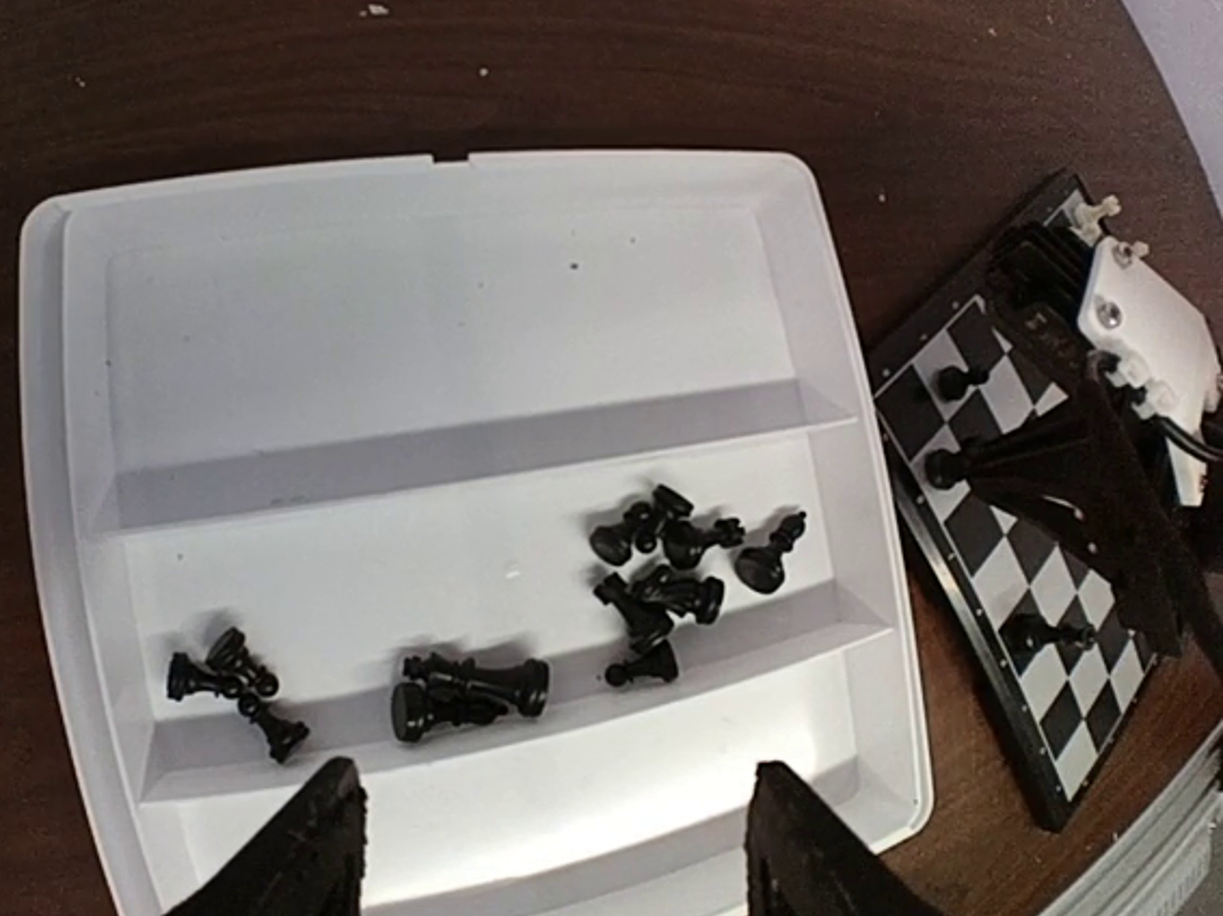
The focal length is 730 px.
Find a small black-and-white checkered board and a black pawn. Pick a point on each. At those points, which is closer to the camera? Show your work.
Small black-and-white checkered board: at (1057, 703), depth ≈ 28.8 cm
Black pawn: at (649, 623), depth ≈ 24.0 cm
Compare the depths: 24.0 < 28.8
Closer: black pawn
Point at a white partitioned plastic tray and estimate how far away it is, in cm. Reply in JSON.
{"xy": [342, 402], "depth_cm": 23.6}
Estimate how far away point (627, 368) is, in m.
0.266
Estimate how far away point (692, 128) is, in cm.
29.9
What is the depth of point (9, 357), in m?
0.208
